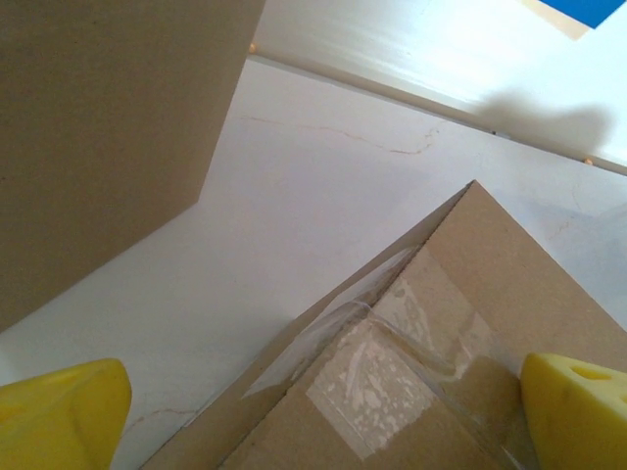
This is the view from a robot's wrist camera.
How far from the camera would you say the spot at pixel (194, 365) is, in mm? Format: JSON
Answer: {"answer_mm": 216}
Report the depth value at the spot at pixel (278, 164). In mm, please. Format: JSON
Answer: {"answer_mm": 307}
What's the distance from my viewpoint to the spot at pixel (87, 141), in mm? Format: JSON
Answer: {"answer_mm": 126}
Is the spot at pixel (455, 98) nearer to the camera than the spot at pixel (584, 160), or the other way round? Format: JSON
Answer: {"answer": "spot at pixel (455, 98)"}
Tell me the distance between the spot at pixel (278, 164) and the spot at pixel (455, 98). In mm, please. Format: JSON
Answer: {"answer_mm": 260}
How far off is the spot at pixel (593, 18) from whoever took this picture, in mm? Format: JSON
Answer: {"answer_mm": 365}
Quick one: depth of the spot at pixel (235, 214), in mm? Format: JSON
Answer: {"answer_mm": 270}
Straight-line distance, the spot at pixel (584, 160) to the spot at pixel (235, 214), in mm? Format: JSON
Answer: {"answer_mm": 539}
